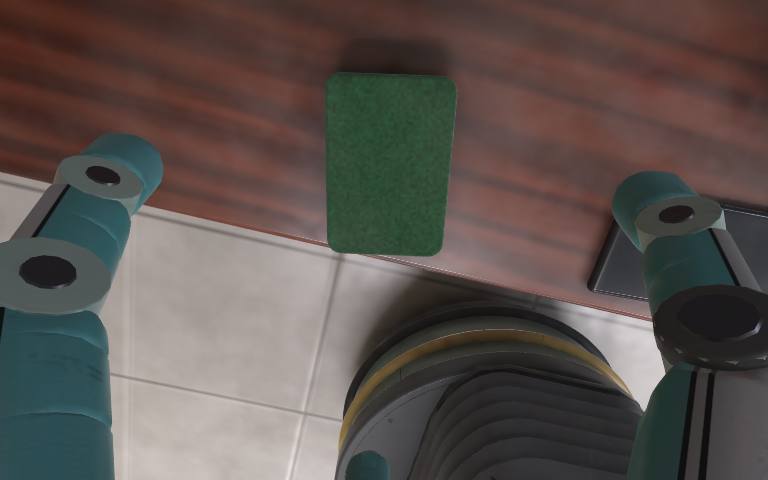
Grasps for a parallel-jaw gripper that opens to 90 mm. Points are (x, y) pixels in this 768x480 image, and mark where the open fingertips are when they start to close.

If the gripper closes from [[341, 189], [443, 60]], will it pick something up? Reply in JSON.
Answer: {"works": false, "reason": "finger_hits_object"}

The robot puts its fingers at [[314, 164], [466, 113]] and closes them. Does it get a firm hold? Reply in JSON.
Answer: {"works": true}

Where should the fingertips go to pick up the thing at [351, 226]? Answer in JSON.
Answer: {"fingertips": [[313, 162], [463, 165]]}

